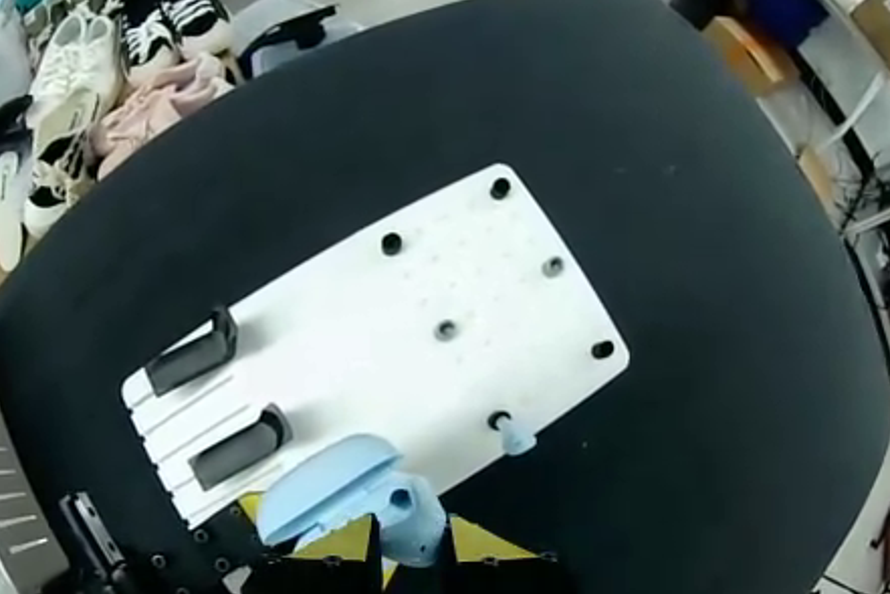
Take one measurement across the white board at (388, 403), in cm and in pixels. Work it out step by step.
Actual size ≈ 16.0 cm
Endpoints: (305, 262), (441, 494)
Size in pixels = sqrt((441 - 305)^2 + (494 - 262)^2) = 269 px
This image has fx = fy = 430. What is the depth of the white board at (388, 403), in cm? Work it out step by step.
Depth = focal length * actual size / size in pixels = 430 * 16.0 / 269 = 25.6 cm
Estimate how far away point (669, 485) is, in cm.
25.5
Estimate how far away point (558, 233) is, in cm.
26.8
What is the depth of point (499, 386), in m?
0.246
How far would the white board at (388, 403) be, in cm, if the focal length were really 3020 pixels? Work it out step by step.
Depth = focal length * actual size / size in pixels = 3020 * 16.0 / 269 = 179.6 cm
